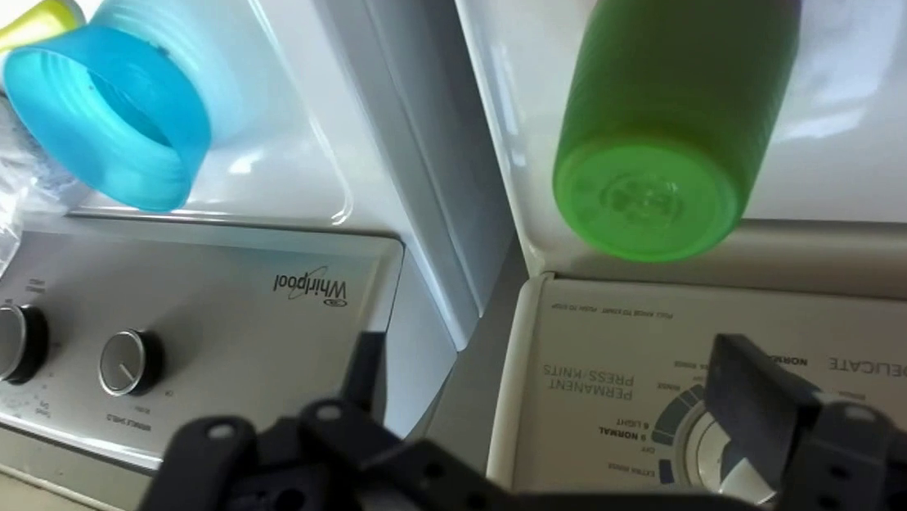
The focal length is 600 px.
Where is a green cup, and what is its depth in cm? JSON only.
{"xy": [668, 128], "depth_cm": 16.6}
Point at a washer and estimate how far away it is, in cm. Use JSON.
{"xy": [868, 182], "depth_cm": 26.5}
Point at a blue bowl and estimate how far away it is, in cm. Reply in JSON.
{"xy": [107, 115], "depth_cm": 41.2}
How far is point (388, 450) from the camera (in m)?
0.097
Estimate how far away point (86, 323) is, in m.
0.503
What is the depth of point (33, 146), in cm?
45.4
